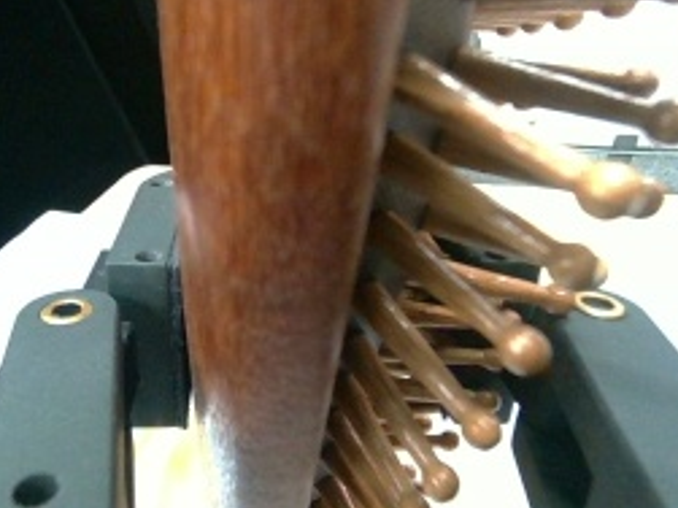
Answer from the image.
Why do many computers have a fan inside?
The fan moves air over the parts to keep them from overheating.

Give me the depth of the spot at (166, 347). Tell me briefly.
Looks like 3.2 in.

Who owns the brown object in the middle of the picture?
I can't tell who owns it from a photo.

If I'm looking through this camera, how far away is the hairbrush at (279, 176)? Tell me briefly.
It's 2.0 in away.

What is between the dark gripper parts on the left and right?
A brown wooden brush with ball-tipped pins is between them.

How far does the spot at (155, 293) lie from the point of view of this shot? Tell me briefly.
3.1 in or so.

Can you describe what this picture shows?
It is a close-up of what looks like a brown wooden hairbrush with round-tipped pins, with dark gripper parts on both sides and a bright white area behind.

